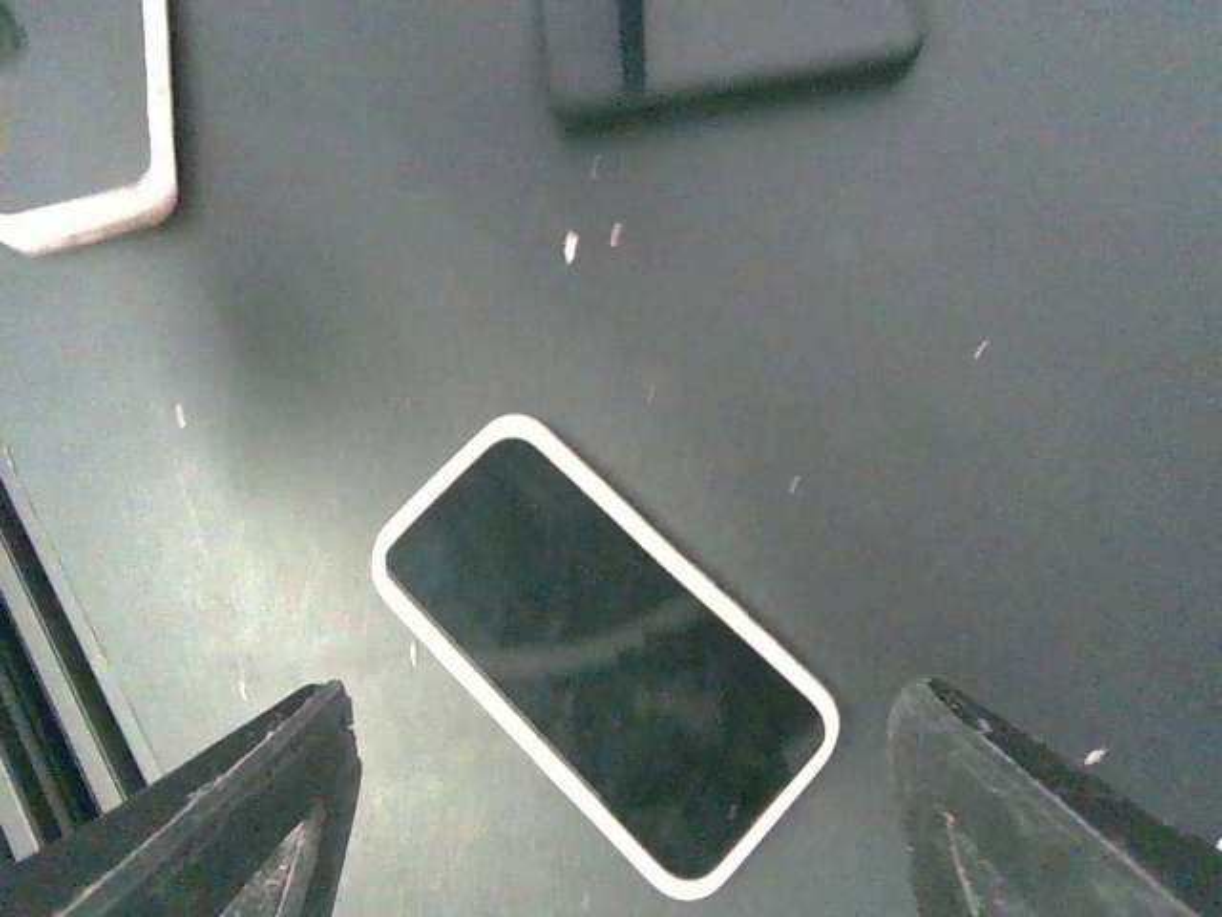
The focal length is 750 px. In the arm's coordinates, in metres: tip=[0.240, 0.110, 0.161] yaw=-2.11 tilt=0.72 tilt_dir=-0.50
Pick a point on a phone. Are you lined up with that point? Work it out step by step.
Phone: pixel (631, 677)
Where the gripper would land if lowered straight down: (640, 686)
Gap right in the image ≈ -0.003 m
Gap up in the image ≈ 0.003 m
Image right, in the arm's axes = (cos(yaw), sin(yaw)) = (cos(-2.11), sin(-2.11)) = (-0.513, -0.858)
Image up, in the arm's axes = (-sin(yaw), cos(yaw)) = (0.858, -0.513)
Move = gap right × image right + gap up × image up = -0.003 × (-0.513, -0.858) + 0.003 × (0.858, -0.513) = (0.004, 0.001) m
Target = tip + move = (0.240, 0.110) + (0.004, 0.001) = (0.244, 0.111) m
Length of the move = √(0.004² + 0.001²) = 0.004 m
Lined up (within 0.02 m)? 0.004 < 0.02, so yes
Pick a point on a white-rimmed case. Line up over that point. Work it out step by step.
White-rimmed case: pixel (506, 428)
Where the gripper would land if lowered straight down: (640, 686)
Gap right in the image ≈ -0.045 m
Gap up in the image ≈ 0.087 m
Image right, in the arm's axes = (cos(yaw), sin(yaw)) = (cos(-2.11), sin(-2.11)) = (-0.513, -0.858)
Image up, in the arm's axes = (-sin(yaw), cos(yaw)) = (0.858, -0.513)
Move = gap right × image right + gap up × image up = -0.045 × (-0.513, -0.858) + 0.087 × (0.858, -0.513) = (0.098, -0.006) m
Target = tip + move = (0.240, 0.110) + (0.098, -0.006) = (0.338, 0.104) m
Length of the move = √(0.098² + (-0.006)²) = 0.098 m
Lined up to begin with (within 0.02 m)? 0.098 ≥ 0.02, so no
